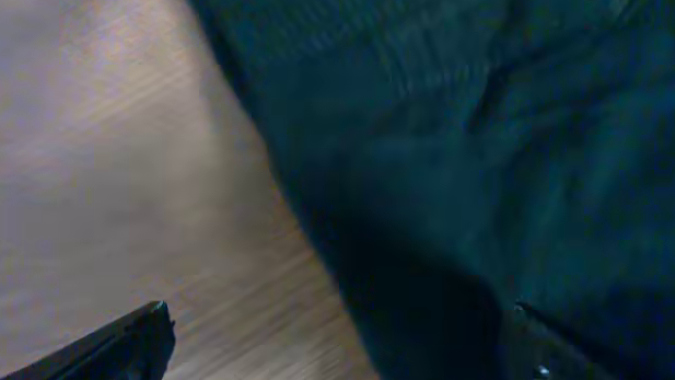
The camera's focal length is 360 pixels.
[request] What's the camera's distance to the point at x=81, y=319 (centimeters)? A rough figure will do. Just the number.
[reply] 12
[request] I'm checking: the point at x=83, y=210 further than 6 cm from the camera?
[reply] Yes.
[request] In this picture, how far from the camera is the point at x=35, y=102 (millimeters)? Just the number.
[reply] 132
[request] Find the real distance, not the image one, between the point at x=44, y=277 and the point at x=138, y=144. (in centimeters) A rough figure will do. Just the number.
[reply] 6
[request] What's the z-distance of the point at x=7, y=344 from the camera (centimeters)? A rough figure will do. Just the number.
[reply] 12
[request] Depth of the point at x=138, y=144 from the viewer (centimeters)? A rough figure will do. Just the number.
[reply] 13
